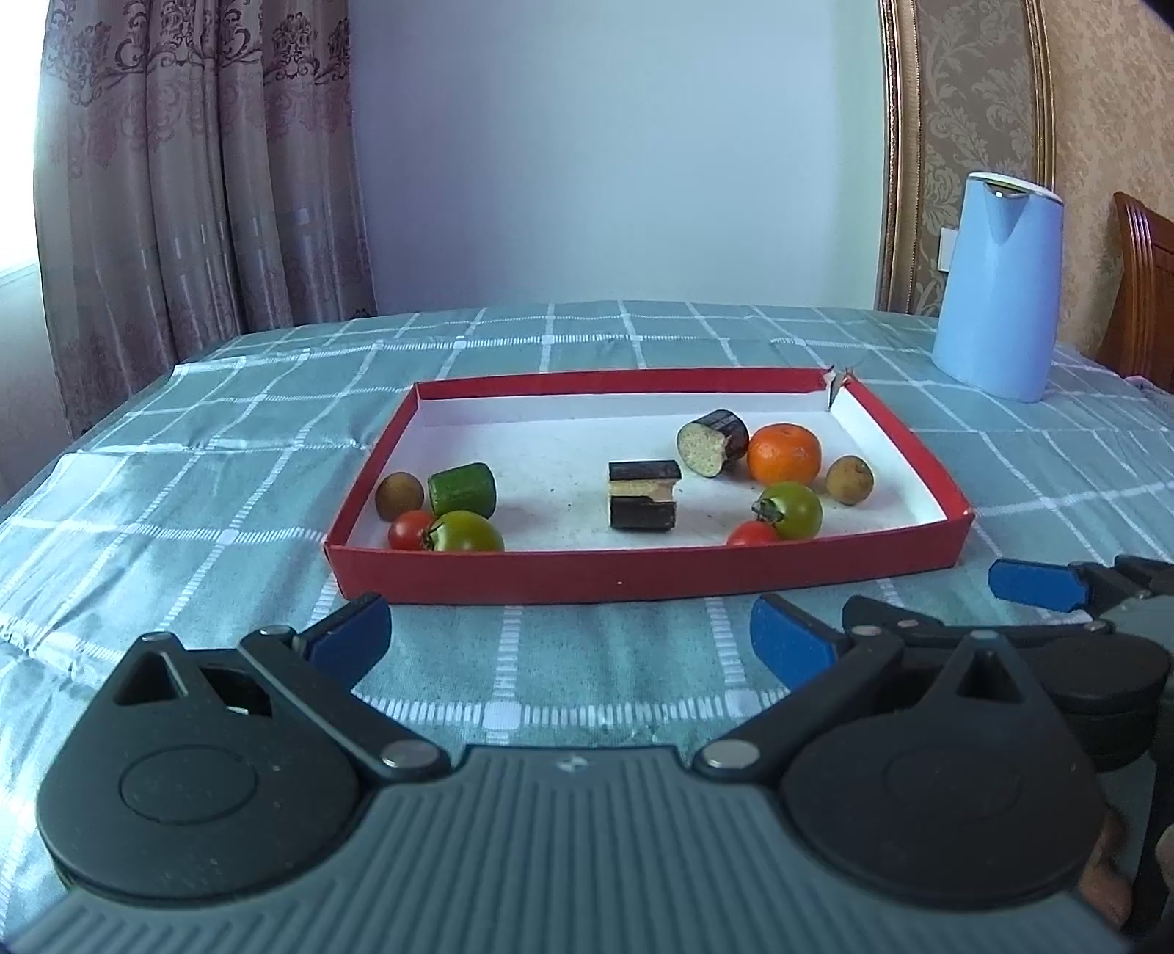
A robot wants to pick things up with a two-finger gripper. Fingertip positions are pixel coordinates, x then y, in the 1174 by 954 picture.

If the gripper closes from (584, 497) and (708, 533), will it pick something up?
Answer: Yes

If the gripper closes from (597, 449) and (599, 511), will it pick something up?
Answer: No

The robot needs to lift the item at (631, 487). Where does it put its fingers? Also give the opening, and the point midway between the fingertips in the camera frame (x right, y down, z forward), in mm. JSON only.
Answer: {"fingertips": [[592, 499], [699, 530]], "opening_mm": 60, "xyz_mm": [37, 25, 279]}

